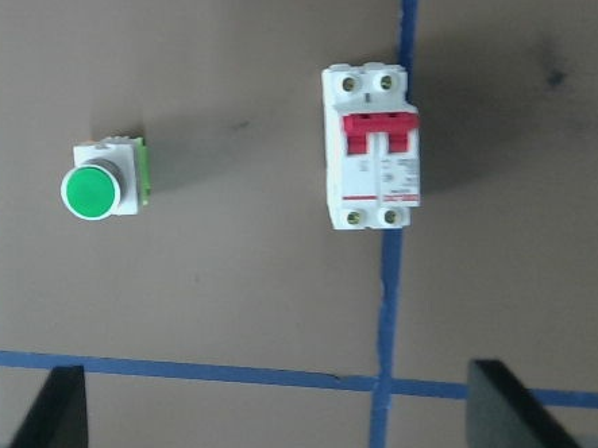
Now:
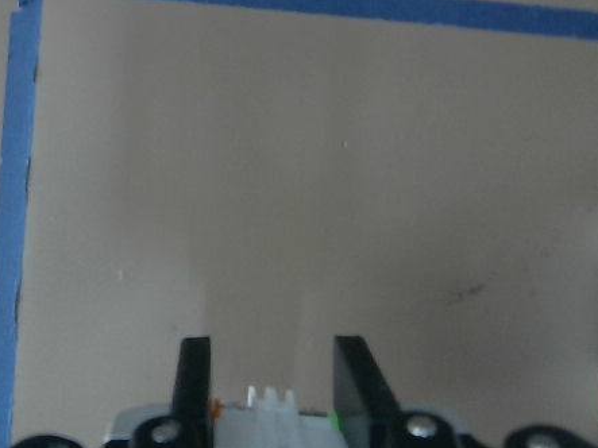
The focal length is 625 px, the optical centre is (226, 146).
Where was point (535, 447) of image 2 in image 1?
on the gripper
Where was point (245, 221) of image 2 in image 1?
[102, 89]
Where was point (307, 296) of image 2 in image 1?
[142, 131]
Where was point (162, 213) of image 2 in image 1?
[54, 86]
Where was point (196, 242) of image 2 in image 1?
[75, 102]
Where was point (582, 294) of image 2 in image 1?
[307, 124]
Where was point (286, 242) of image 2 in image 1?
[128, 100]
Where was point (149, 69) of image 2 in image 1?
out of view
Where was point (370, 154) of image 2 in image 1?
[173, 44]
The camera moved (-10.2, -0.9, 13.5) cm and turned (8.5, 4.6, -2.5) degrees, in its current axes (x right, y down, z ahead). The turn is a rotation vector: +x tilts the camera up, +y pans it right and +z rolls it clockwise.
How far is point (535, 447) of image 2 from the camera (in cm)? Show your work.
Same point in image 1: it moves with the camera, so can't triangulate
Depth ≈ 10.3 cm
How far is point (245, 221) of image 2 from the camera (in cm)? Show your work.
Same point in image 1: (102, 89)
Lens distortion: small
Without the rotation = (102, 89) rotated by (-8.5, -4.6, 2.5) degrees = (50, 175)
Parallax in x = 50 - 245 = -195 px
Pixels from centre = 50 - 226 = -176 px
Depth = (focal length * move right - pixels from centre * move ahead) / parallax = (625 * (-10.2) - (-176) * 13.5) / (-195) = (-6375 - (-2376)) / (-195) = -3999 / (-195) = 20.5 cm
